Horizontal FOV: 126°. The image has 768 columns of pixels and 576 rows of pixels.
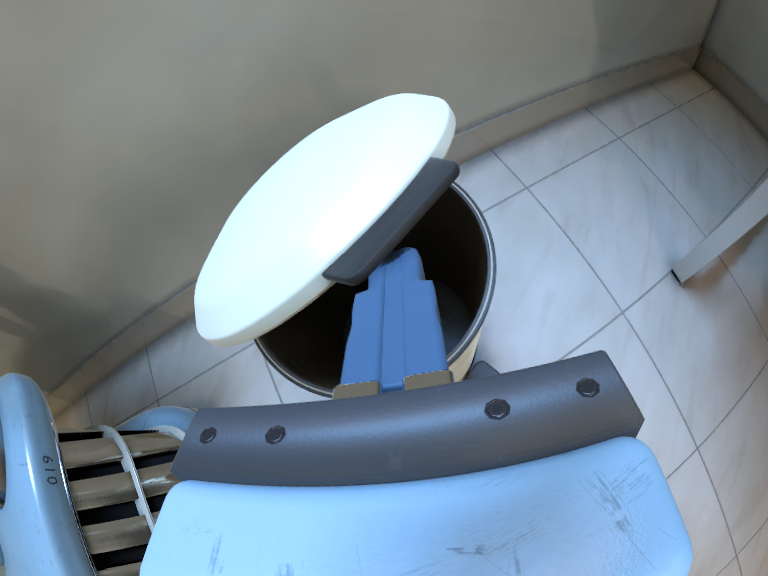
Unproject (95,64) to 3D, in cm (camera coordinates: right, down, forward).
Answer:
(-33.4, -25.9, 24.7)

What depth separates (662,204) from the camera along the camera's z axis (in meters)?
0.613

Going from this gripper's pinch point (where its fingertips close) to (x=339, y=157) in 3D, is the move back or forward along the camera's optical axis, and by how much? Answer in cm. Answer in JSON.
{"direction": "forward", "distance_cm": 2.1}

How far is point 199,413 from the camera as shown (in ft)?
0.240

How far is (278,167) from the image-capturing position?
0.742 ft

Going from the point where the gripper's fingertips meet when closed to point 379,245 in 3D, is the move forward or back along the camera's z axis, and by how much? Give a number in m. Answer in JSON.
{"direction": "back", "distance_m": 0.020}

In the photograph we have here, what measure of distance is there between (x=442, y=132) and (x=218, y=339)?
16.8 centimetres

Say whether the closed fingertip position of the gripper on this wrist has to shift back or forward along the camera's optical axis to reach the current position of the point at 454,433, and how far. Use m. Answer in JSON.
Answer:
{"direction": "back", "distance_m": 0.097}

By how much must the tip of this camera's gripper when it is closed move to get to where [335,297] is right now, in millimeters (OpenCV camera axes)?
(-87, 20, 419)

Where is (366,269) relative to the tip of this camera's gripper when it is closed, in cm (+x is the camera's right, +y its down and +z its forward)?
(-1.4, -0.3, -2.2)

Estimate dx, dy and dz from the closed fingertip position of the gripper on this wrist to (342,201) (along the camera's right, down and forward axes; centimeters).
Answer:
(-2.6, -3.5, 0.1)

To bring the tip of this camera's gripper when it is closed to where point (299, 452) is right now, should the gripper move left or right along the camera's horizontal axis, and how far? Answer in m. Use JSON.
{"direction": "left", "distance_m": 0.023}

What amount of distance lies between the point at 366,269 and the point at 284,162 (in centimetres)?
13.7

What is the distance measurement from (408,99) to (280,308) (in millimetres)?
150

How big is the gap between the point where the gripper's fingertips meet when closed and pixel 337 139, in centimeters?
9.7

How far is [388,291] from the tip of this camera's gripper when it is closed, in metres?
0.035

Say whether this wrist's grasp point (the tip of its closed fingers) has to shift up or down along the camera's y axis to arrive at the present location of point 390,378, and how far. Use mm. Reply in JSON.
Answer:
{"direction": "down", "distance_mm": 27}

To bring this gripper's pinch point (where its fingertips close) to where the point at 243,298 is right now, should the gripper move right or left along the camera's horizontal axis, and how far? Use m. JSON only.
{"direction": "left", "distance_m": 0.077}

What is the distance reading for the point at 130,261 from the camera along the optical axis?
1.733 feet

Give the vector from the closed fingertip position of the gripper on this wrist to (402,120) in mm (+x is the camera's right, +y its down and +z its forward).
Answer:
(3, -87, 22)
